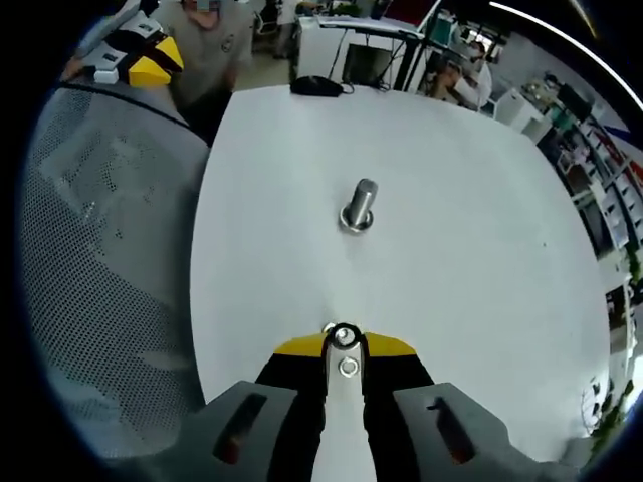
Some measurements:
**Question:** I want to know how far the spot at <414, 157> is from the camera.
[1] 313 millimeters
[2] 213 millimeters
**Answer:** [1]

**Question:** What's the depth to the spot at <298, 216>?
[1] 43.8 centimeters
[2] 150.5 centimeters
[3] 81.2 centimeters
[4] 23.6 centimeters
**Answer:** [4]

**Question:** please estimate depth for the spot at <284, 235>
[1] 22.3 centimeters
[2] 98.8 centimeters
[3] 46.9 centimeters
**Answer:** [1]

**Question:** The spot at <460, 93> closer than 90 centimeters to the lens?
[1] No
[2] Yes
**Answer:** [1]

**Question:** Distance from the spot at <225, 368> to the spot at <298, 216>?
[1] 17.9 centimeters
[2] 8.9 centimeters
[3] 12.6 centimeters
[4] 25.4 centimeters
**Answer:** [1]

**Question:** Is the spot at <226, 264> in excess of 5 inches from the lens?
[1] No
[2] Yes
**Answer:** [2]

